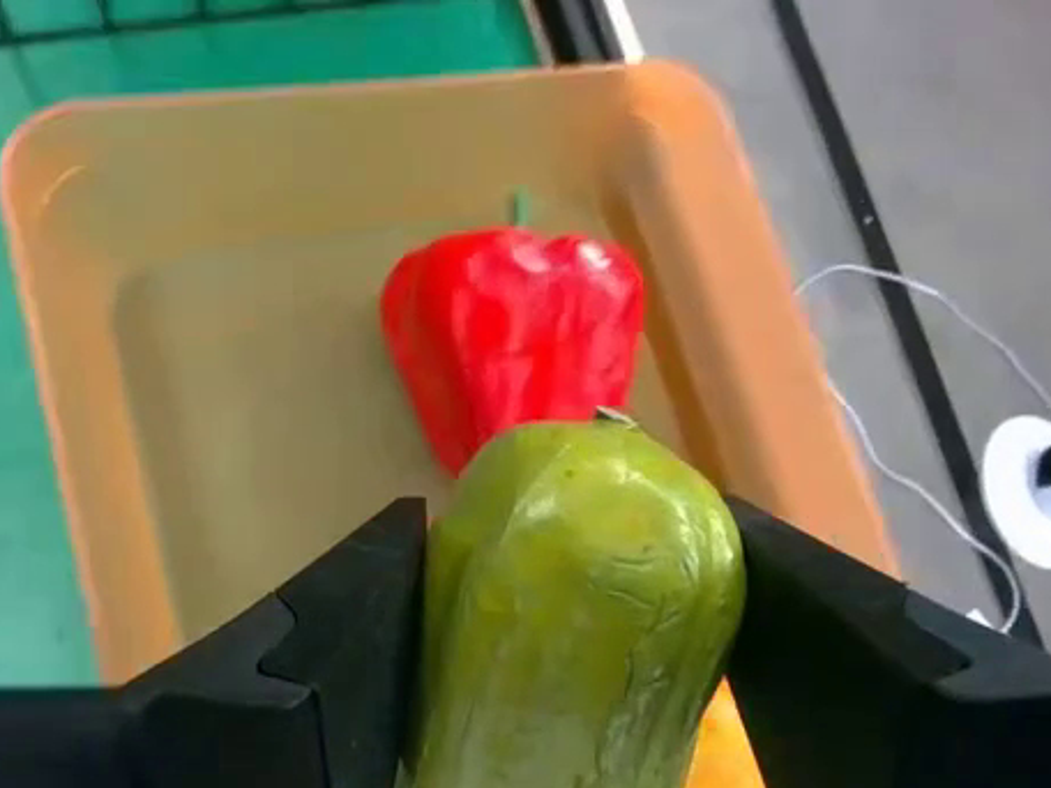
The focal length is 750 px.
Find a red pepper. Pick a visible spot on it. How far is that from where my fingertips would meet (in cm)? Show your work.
Where the fingertips would meet: pixel (582, 537), depth: about 10.9 cm
Red pepper: pixel (510, 307), depth: about 18.4 cm
Ahead = object depth - fingertip depth = 18.4 - 10.9 = 7.5 cm
Right of the fingertips: about -1.0 cm
Down from the fingertips: about -4.3 cm
Straight-line distance = sqrt(ahead^2 + right^2 + down^2) = sqrt(7.5^2 + (-1.0)^2 + (-4.3)^2) = 8.7 cm
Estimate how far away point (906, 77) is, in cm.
167.5
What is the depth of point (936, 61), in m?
1.723
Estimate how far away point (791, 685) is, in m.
0.082
